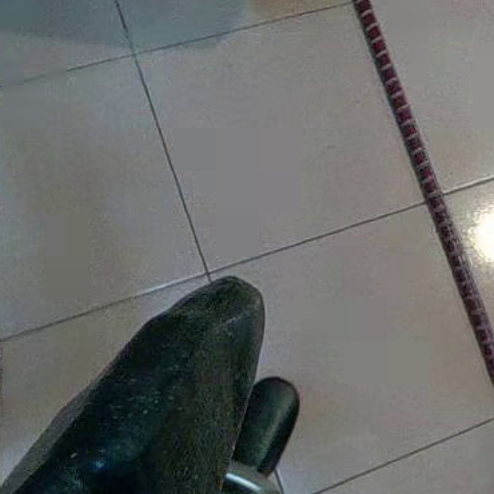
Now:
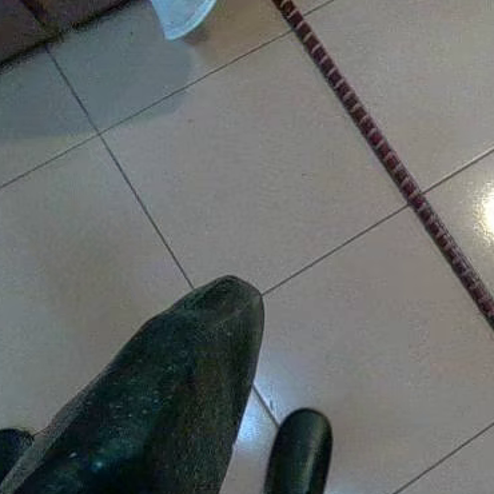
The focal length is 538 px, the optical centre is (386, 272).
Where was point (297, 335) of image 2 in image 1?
[286, 304]
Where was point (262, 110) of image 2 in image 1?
[303, 72]
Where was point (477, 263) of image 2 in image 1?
[478, 276]
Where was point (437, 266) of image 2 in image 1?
[438, 269]
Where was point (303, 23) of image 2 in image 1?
out of view
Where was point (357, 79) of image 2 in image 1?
[404, 67]
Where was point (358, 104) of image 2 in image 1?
[400, 92]
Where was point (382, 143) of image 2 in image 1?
[414, 136]
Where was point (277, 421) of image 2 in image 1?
hidden
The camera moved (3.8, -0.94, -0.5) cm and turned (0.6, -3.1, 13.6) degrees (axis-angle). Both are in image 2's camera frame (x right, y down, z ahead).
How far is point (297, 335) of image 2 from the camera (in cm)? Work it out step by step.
In image 1: (286, 304)
Lens distortion: small
Without the rotation = (286, 304) rotated by (-0.6, 3.1, -13.6) degrees = (326, 328)
Shift in x = 326 - 297 = 29 px
Pixels from centre = 326 - 386 = -60 px
Depth = (focal length * move right - pixels from centre * move ahead) / shift = (538 * 3.8 - (-60) * (-0.5)) / 29 = (2044.4 - 30) / 29 = 2014.4 / 29 = 69.5 cm
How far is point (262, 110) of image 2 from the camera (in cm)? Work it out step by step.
In image 1: (303, 72)
Lens distortion: small
Without the rotation = (303, 72) rotated by (-0.6, 3.1, -13.6) degrees = (289, 101)
Shift in x = 289 - 262 = 27 px
Pixels from centre = 289 - 386 = -97 px
Depth = (focal length * move right - pixels from centre * move ahead) / shift = (538 * 3.8 - (-97) * (-0.5)) / 27 = (2044.4 - 48.5) / 27 = 1995.9 / 27 = 73.9 cm
